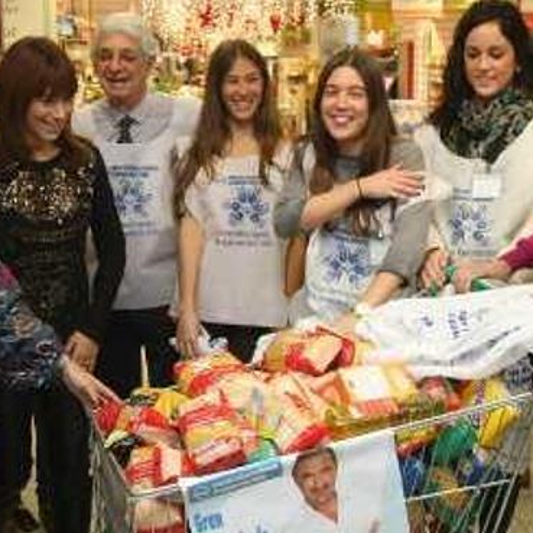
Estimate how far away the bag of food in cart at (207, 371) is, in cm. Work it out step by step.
Edges: (177, 387), (236, 356)
Actual size ≈ 12.8 cm
Size in pixels = sqrt((236 - 177)^2 + (387 - 356)^2) = 67 px
Focal length ≈ 1160 px
Depth = focal length * actual size / size in pixels = 1160 * 12.8 / 67 = 221.6 cm
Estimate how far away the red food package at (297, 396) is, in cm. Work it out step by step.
Edges: (271, 378), (326, 418)
Actual size ≈ 12.3 cm
Size in pixels = sqrt((326 - 271)^2 + (418 - 378)^2) = 68 px
Depth = focal length * actual size / size in pixels = 1160 * 12.3 / 68 = 209.8 cm
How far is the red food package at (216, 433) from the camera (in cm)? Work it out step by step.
Edges: (208, 391), (228, 469)
Actual size ≈ 13.6 cm
Size in pixels = sqrt((228 - 208)^2 + (469 - 391)^2) = 81 px
Depth = focal length * actual size / size in pixels = 1160 * 13.6 / 81 = 194.8 cm
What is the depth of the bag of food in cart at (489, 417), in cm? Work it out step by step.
Edges: (479, 381), (495, 447)
Actual size ≈ 12.4 cm
Size in pixels = sqrt((495 - 479)^2 + (447 - 381)^2) = 68 px
Depth = focal length * actual size / size in pixels = 1160 * 12.4 / 68 = 211.5 cm
